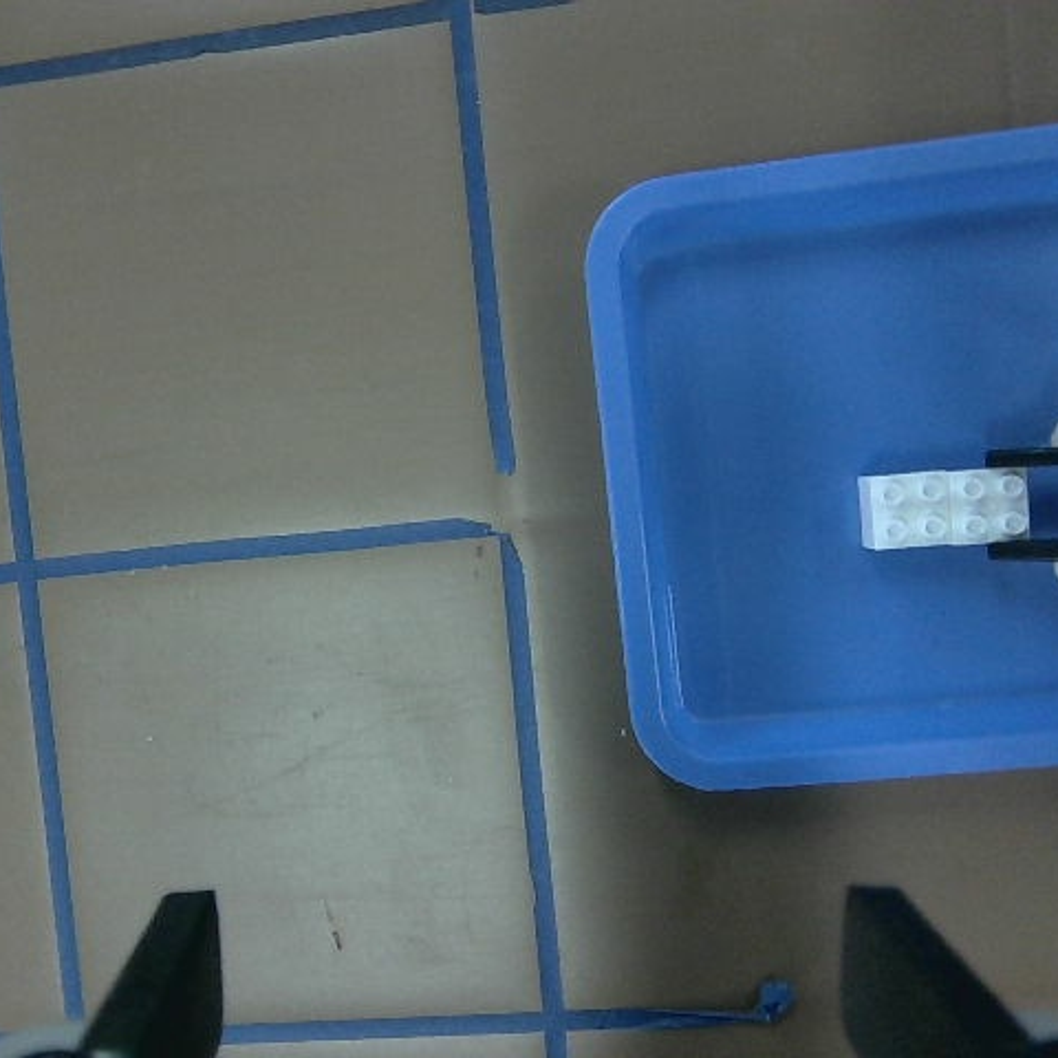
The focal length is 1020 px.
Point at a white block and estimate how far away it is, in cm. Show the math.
Pixel: (929, 508)
Opposite edges: (859, 513), (1027, 503)
Size in the image = √((1027 − 859)² + (513 − 503)²) = 168 px
Real size ≈ 6.8 cm
Distance from the camera = focal length × real size / size in the image = 1020 × 6.8 / 168 = 41.3 cm
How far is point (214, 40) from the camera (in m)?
0.48
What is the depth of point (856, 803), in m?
0.46
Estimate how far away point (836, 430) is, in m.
0.46
